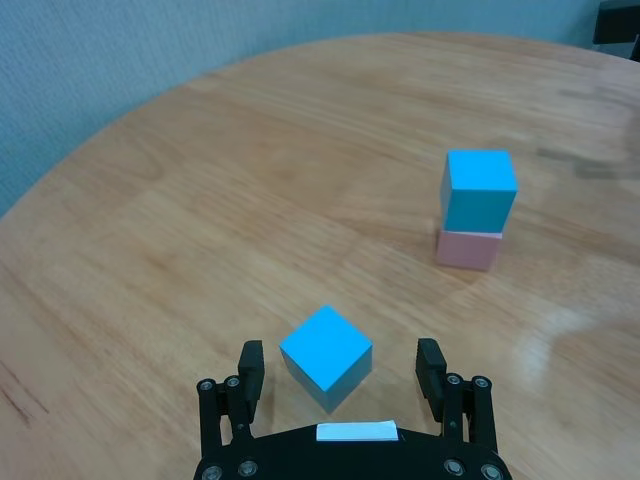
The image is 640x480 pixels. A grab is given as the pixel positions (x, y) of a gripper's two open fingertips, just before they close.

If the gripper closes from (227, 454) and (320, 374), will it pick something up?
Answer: No

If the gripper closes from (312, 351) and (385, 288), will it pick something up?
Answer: No

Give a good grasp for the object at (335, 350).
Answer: [[288, 405], [365, 329]]

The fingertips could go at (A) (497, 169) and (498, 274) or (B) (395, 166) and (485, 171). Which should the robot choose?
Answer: A

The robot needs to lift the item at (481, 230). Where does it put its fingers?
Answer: [[419, 211], [520, 217]]

